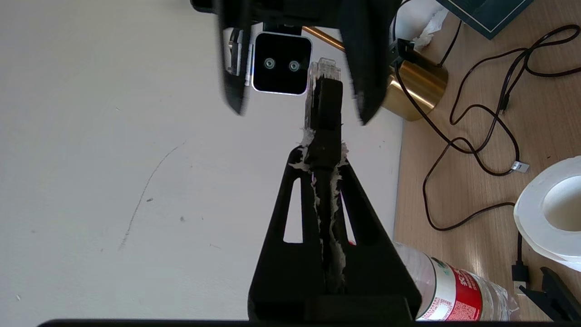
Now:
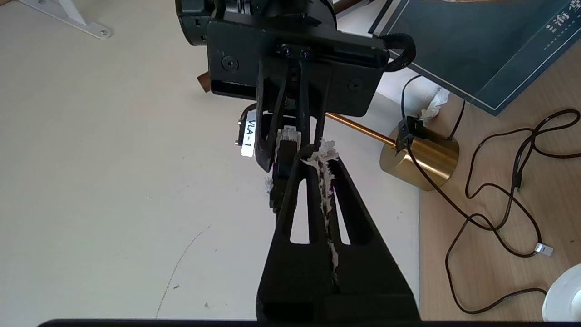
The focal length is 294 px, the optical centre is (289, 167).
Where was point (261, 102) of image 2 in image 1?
moved
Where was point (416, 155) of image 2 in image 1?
[405, 82]
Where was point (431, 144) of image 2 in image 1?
[420, 70]
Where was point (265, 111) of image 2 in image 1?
moved
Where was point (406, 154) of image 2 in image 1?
[392, 80]
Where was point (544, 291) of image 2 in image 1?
[513, 204]
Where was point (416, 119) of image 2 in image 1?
[407, 42]
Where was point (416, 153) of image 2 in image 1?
[405, 79]
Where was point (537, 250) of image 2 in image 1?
[514, 167]
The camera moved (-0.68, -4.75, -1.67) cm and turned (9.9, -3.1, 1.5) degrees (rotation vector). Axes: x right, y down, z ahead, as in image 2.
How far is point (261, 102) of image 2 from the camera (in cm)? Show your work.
In image 1: it moved, so can't triangulate
Depth: about 16.3 cm
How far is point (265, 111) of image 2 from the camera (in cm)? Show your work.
In image 1: it moved, so can't triangulate
Depth: about 16.5 cm
